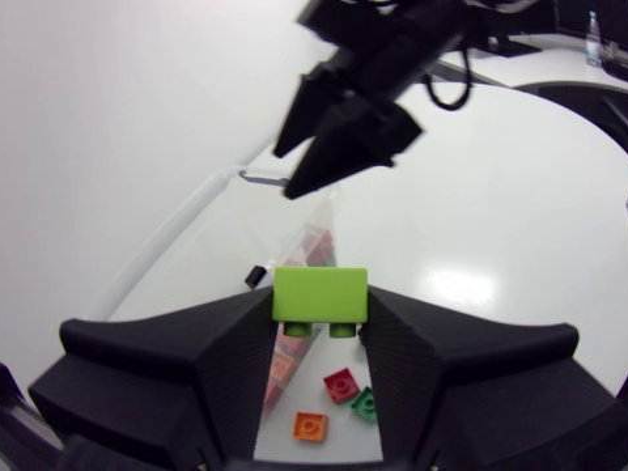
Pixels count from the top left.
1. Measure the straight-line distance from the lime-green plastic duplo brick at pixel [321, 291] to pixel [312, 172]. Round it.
About 12 centimeters apart.
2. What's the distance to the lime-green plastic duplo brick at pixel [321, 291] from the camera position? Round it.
10 centimeters.
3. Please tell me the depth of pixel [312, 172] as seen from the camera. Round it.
It's roughly 20 centimeters from the lens.
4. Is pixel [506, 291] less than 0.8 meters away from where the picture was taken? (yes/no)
Yes.
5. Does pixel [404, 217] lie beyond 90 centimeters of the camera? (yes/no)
No.
